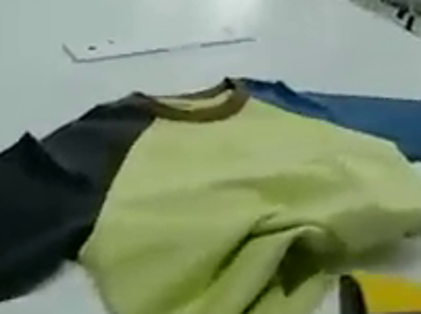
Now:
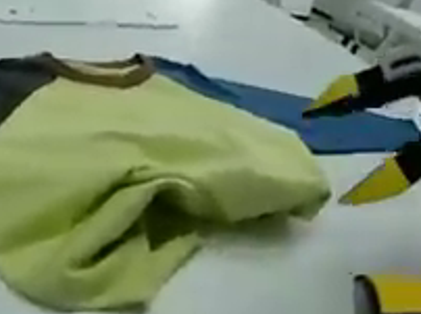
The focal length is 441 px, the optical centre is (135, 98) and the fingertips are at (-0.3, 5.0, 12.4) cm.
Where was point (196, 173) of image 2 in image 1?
[322, 216]
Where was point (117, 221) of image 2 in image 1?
[257, 279]
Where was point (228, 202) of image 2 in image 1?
[349, 235]
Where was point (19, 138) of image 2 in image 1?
[138, 198]
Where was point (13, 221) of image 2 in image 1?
[151, 292]
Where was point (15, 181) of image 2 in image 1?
[144, 249]
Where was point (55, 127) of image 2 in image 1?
[171, 181]
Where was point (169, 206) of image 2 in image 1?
[298, 251]
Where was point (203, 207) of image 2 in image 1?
[327, 245]
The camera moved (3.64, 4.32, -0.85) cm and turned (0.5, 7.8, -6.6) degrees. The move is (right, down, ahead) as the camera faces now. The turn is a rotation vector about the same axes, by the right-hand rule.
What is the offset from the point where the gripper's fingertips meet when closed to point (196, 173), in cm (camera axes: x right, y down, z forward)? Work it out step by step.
Match in image 1: (322, 216)
Lens distortion: too large to triangulate
Depth by eye ≈ 29.8 cm
Right of the camera ≈ 4.2 cm
Down from the camera ≈ 5.2 cm
Offset = (right, down, depth) - fingertips = (4.2, 5.2, 29.8) - (-0.3, 5.0, 12.4) = (4.5, 0.2, 17.4) cm
Between the fingers? no
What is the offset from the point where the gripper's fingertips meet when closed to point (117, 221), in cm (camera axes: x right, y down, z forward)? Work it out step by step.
Match in image 1: (257, 279)
Lens distortion: too large to triangulate
Depth by eye ≈ 25.7 cm
Right of the camera ≈ -1.1 cm
Down from the camera ≈ 7.4 cm
Offset = (right, down, depth) - fingertips = (-1.1, 7.4, 25.7) - (-0.3, 5.0, 12.4) = (-0.8, 2.4, 13.3) cm
Between the fingers? no
